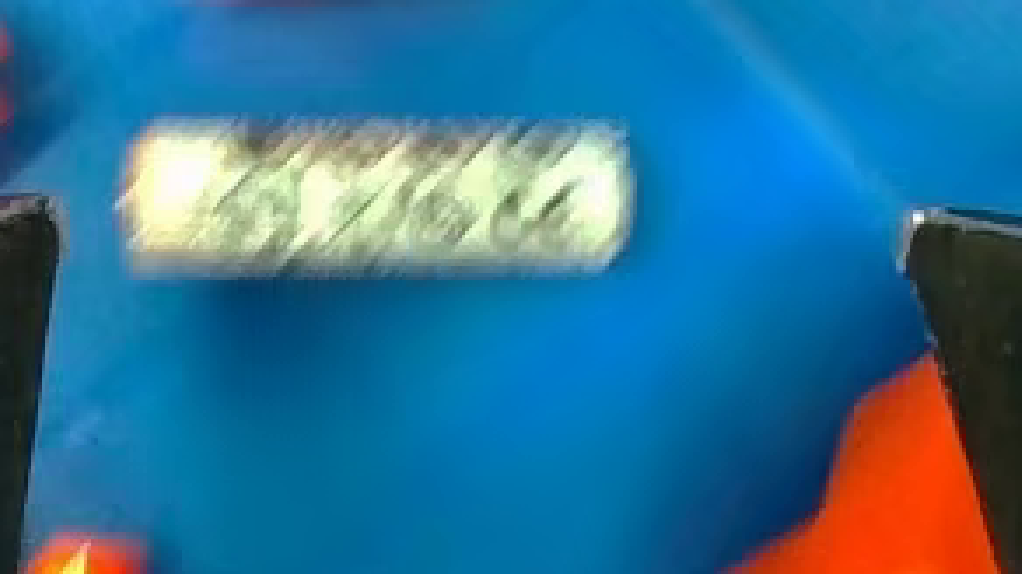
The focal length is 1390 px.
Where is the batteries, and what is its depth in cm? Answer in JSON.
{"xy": [376, 197], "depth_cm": 13.5}
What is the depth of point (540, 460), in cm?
13.9
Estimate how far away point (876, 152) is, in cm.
14.5
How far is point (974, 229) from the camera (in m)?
0.094
